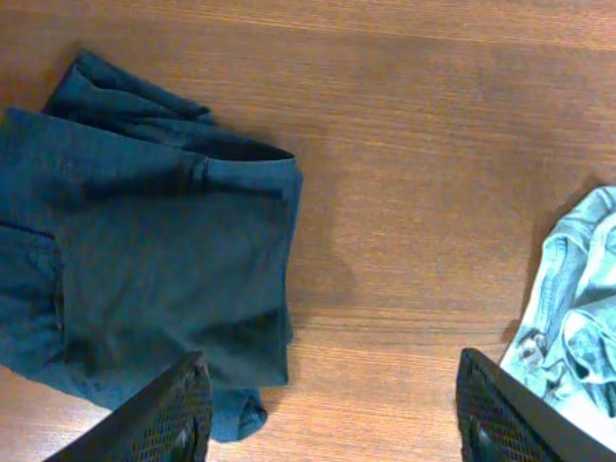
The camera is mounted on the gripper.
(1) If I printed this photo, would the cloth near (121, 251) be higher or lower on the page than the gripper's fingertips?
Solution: In the photo, the cloth near (121, 251) appears higher than the gripper's fingertips.
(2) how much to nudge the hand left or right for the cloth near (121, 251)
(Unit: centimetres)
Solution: 15.4 cm left, more or less.
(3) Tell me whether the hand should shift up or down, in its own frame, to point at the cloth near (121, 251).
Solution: It's down in the gripper's frame.
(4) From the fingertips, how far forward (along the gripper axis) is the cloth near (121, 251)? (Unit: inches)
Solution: Roughly 8.0 in.
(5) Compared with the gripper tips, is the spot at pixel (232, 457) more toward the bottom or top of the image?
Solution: The spot at pixel (232, 457) is closer to the bottom edge than the gripper tips.
